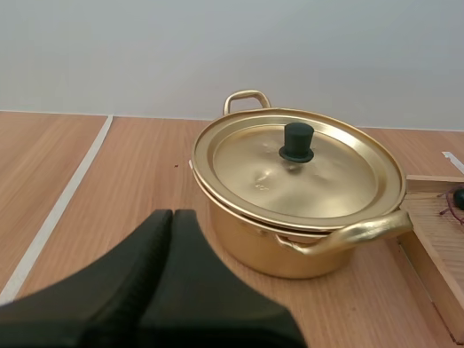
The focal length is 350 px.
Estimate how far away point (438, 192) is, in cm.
35.3
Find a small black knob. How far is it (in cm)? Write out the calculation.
Location: (298, 134)
Opposite edges: (296, 122), (296, 162)
Span in the image = 162 − 122 = 40 px
Actual span ≈ 3.1 cm
Distance = focal length × actual span / span in the image = 350 × 3.1 / 40 = 27.1 cm
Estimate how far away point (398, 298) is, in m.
0.258
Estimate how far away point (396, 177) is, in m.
0.267
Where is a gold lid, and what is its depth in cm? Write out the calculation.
Location: (351, 183)
Opposite edges: (200, 135), (398, 206)
Span in the image = √((398 − 200)² + (206 − 135)²) = 210 px
Actual span ≈ 16.5 cm
Distance = focal length × actual span / span in the image = 350 × 16.5 / 210 = 27.5 cm
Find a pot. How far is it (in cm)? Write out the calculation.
Location: (302, 188)
Opposite edges: (191, 156), (400, 233)
Span in the image = √((400 − 191)² + (233 − 156)²) = 223 px
Actual span ≈ 15.5 cm
Distance = focal length × actual span / span in the image = 350 × 15.5 / 223 = 24.3 cm
